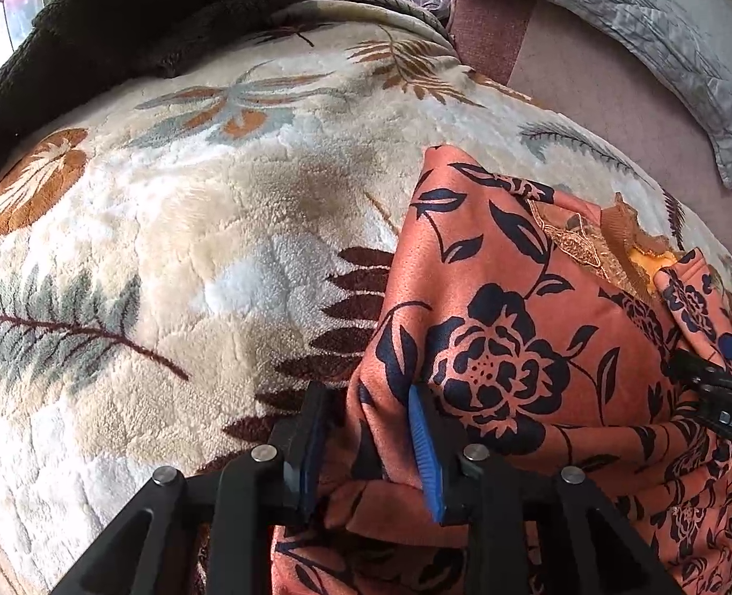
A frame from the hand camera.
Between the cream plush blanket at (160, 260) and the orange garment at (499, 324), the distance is 144 mm.
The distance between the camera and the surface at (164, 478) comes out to 62 mm.
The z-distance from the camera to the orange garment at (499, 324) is 125 mm.
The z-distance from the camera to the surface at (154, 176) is 147 mm.
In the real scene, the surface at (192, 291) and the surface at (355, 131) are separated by 139 mm, point to point.
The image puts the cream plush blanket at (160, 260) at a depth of 121 mm.
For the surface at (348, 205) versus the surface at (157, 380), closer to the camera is the surface at (157, 380).
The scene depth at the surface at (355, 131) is 188 mm.
